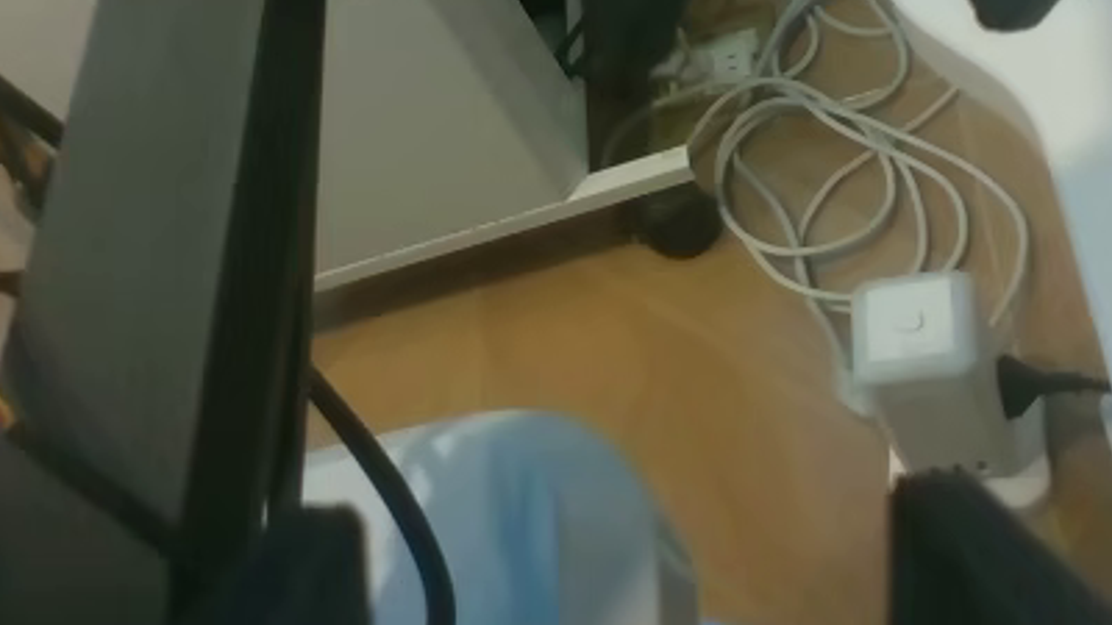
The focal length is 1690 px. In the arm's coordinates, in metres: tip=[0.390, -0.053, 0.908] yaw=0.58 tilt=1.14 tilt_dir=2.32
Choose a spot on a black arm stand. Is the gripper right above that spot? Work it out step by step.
Black arm stand: pixel (226, 115)
Going straight down, the gripper lands: below the image
Offset right in the image: about -0.148 m
Offset up in the image: about 0.236 m
Image right, in the arm's axes = (cos(yaw), sin(yaw)) = (cos(0.58), sin(0.58)) = (0.836, 0.548)
Image up, in the arm's axes = (-sin(yaw), cos(yaw)) = (-0.548, 0.836)
Move = offset right * image right + offset up * image up = -0.148 * (0.836, 0.548) + 0.236 * (-0.548, 0.836) = (-0.253, 0.116) m
Goal = tip + move = (0.390, -0.053) + (-0.253, 0.116) = (0.137, 0.063) m
Distance to move = sqrt((-0.253)^2 + 0.116^2) = 0.278 m
Lined up (within 0.02 m)? 0.278 >= 0.02, so no
